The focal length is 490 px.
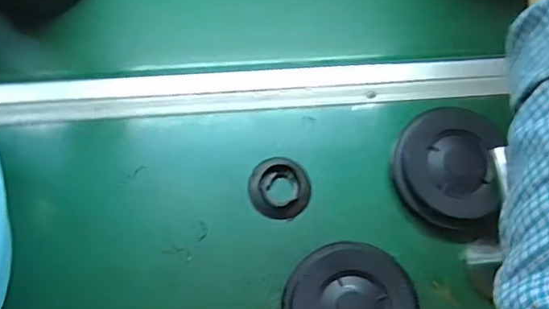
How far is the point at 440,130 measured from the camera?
18.91 inches

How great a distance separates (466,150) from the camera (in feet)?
1.548

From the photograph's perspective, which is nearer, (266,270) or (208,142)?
(266,270)

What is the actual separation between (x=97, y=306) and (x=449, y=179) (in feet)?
1.153

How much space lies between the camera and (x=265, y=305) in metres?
0.437

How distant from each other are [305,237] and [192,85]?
207 mm

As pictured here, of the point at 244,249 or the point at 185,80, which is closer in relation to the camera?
the point at 244,249

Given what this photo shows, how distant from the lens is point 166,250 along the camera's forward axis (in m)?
0.459

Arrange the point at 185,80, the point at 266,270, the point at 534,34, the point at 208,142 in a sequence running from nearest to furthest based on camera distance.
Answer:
the point at 534,34
the point at 266,270
the point at 208,142
the point at 185,80

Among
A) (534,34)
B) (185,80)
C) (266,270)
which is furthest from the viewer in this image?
(185,80)

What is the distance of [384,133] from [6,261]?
37.3 cm

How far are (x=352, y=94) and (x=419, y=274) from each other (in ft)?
0.650

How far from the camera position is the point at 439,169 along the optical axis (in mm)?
473

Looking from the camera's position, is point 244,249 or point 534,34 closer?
point 534,34

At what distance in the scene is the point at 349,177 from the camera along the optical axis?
0.488 metres

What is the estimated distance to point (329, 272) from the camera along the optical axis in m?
0.435

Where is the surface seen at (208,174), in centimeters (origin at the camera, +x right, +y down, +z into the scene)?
(-6.5, 2.0, 48.2)

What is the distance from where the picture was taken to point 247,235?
46.1 centimetres

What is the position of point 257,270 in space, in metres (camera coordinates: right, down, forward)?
(-0.016, 0.109, 0.448)

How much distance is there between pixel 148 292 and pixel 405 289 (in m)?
0.236

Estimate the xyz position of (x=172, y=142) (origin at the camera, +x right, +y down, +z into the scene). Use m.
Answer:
(-0.102, -0.011, 0.489)

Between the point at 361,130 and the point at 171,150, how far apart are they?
194 millimetres

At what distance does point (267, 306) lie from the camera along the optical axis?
437mm
